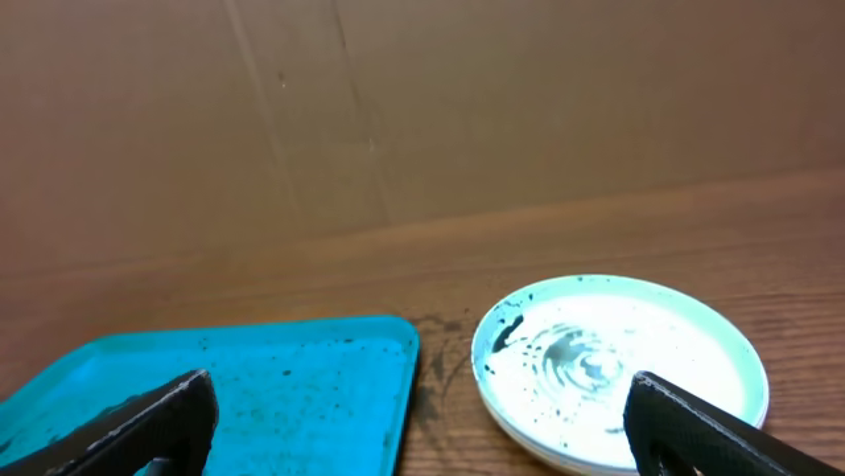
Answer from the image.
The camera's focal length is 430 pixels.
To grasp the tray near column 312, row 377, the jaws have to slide left.
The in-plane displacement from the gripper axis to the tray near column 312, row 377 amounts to 9.5 centimetres to the left and 19.7 centimetres down.
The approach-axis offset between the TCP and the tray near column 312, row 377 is 21.7 centimetres.
